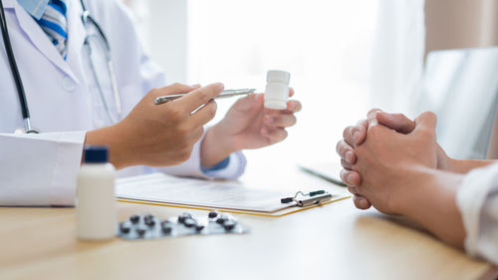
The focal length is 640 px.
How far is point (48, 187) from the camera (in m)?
0.755
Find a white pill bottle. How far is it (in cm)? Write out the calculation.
Location: (96, 196)
Edges: (96, 146), (96, 239)
Size in pixels = 239 - 146 = 93 px
True size ≈ 8.9 cm
Distance from the camera = focal length · true size / size in pixels = 640 · 8.9 / 93 = 61.2 cm
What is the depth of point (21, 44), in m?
0.934
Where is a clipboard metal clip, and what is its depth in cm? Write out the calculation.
Location: (308, 198)
Edges: (280, 201), (331, 195)
Size in pixels = √((331 - 280)² + (201 - 195)²) = 51 px
True size ≈ 6.4 cm
Distance from the camera = focal length · true size / size in pixels = 640 · 6.4 / 51 = 80.3 cm
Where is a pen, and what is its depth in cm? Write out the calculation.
Location: (218, 97)
Edges: (154, 100), (255, 91)
Size in pixels = √((255 - 154)² + (100 - 91)²) = 101 px
True size ≈ 13.4 cm
Distance from the camera = focal length · true size / size in pixels = 640 · 13.4 / 101 = 84.9 cm
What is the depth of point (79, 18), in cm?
106.0
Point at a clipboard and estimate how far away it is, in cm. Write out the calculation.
Location: (213, 195)
Edges: (116, 187), (347, 197)
Size in pixels = √((347 - 116)² + (197 - 187)²) = 231 px
True size ≈ 30.2 cm
Distance from the camera = focal length · true size / size in pixels = 640 · 30.2 / 231 = 83.7 cm
